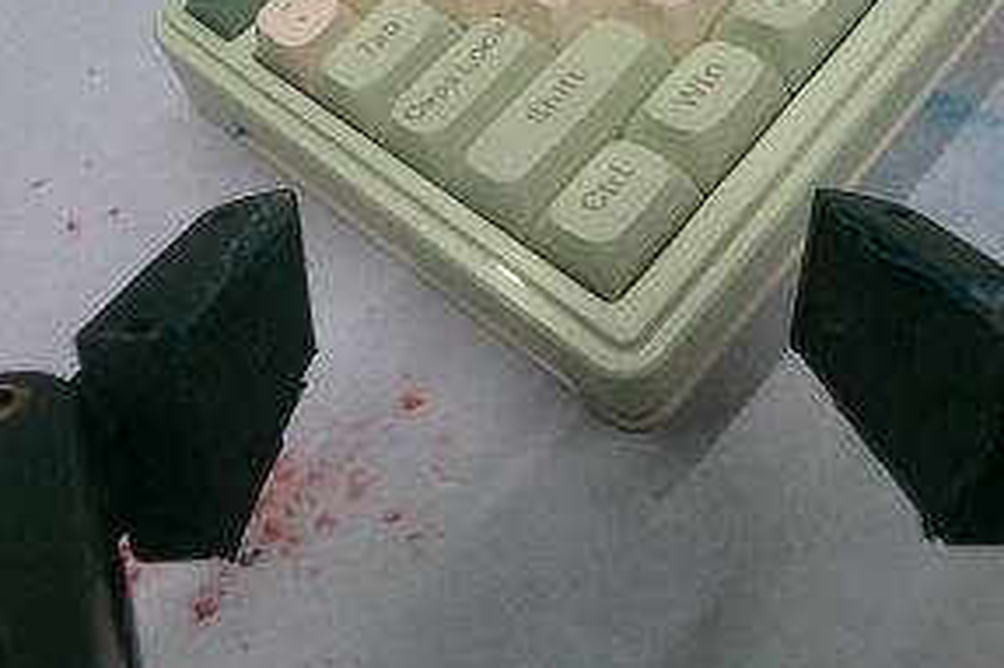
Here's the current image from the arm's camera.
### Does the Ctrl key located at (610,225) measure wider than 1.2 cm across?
yes

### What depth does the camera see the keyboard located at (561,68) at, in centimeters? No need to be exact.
13 cm

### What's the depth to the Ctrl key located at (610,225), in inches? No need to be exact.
4 in

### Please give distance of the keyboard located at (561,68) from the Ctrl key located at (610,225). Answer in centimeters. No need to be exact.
3 cm

